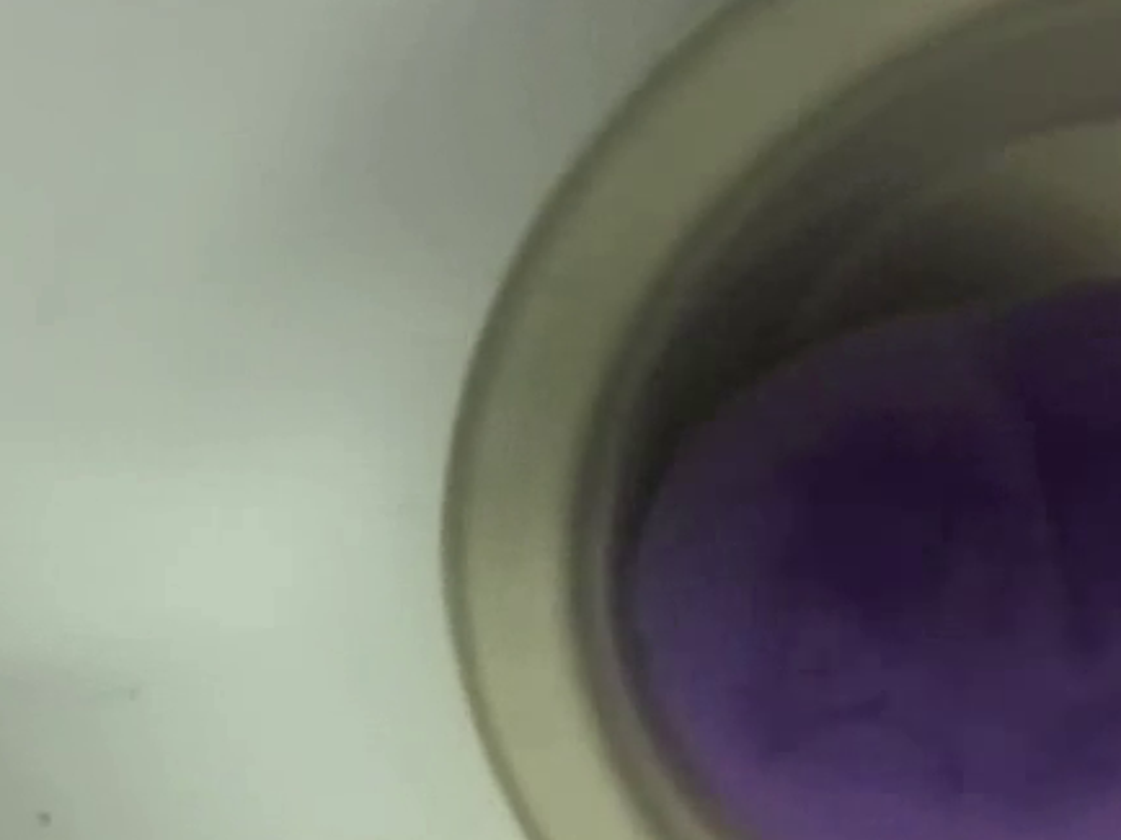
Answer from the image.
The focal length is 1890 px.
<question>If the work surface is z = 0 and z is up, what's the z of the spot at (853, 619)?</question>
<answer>2.9 inches</answer>
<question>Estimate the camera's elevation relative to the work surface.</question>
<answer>9.2 inches</answer>
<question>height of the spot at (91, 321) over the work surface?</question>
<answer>0.0 inches</answer>
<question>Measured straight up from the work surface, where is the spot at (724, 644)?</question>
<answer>2.6 inches</answer>
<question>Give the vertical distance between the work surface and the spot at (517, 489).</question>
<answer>1.8 inches</answer>
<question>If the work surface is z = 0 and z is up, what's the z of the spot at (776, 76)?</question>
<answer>1.6 inches</answer>
